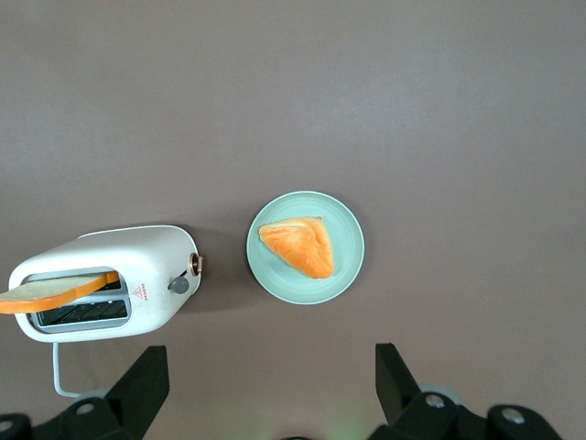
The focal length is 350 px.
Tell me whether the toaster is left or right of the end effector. The side of the gripper that the toaster is on is the left.
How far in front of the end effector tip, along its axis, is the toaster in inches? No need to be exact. The axial distance from the jaws to the toaster is 13 inches.
